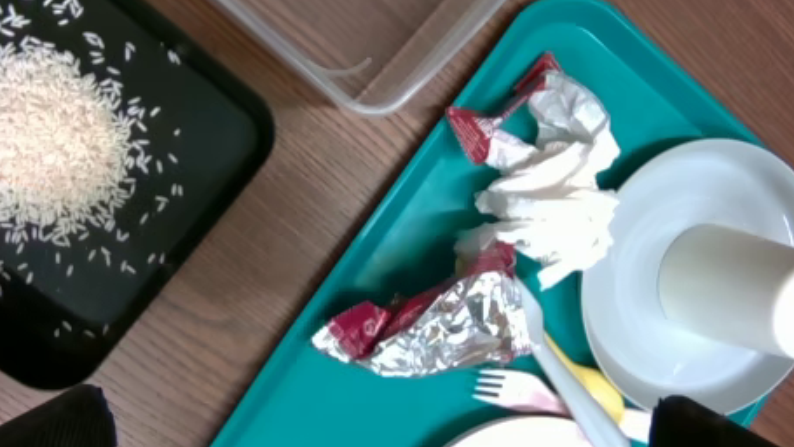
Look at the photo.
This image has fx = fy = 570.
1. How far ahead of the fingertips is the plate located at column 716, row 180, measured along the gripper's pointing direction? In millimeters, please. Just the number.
280
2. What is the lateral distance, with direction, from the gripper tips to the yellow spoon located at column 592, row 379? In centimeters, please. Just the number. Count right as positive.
13.4
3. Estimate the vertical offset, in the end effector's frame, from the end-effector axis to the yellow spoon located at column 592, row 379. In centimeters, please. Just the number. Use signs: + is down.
18.0
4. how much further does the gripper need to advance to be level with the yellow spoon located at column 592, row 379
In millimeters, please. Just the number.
208
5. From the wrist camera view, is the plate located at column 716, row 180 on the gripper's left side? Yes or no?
No
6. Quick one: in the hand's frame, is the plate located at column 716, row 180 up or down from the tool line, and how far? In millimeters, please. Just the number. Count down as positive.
72
